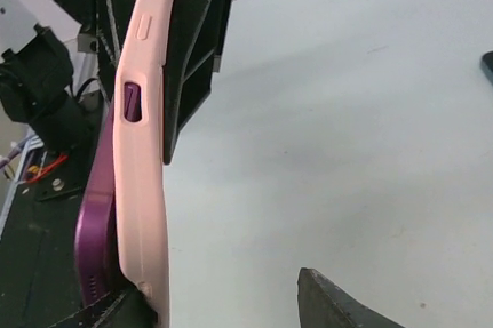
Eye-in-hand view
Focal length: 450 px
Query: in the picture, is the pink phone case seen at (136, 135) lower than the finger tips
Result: No.
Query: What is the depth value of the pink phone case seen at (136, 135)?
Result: 4.6 in.
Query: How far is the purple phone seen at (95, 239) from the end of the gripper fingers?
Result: 2.1 in.
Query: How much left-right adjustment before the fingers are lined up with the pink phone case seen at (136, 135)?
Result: Left: 0.9 in.
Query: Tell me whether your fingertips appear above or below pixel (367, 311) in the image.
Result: Above.
